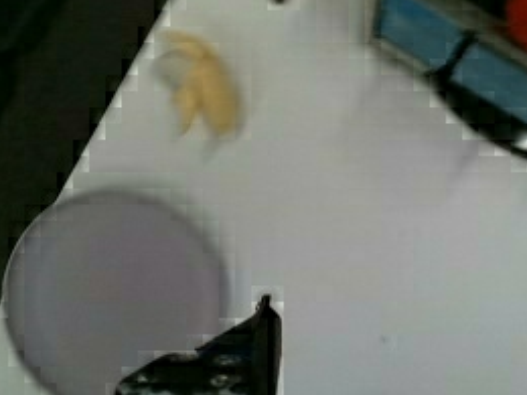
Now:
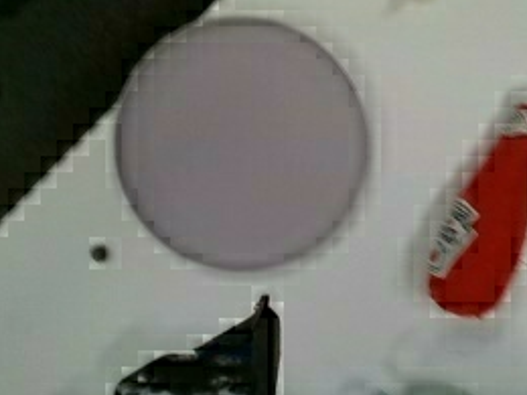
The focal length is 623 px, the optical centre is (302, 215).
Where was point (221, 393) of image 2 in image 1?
on the gripper
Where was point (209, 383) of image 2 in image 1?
on the gripper
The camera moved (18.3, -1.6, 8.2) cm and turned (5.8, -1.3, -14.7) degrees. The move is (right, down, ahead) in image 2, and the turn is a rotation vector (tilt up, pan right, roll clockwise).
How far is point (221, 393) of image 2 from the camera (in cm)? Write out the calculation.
Match in image 1: it moves with the camera, so can't triangulate
Estimated depth ≈ 10.7 cm
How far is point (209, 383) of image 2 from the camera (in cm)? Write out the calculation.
Match in image 1: it moves with the camera, so can't triangulate
Estimated depth ≈ 11.2 cm
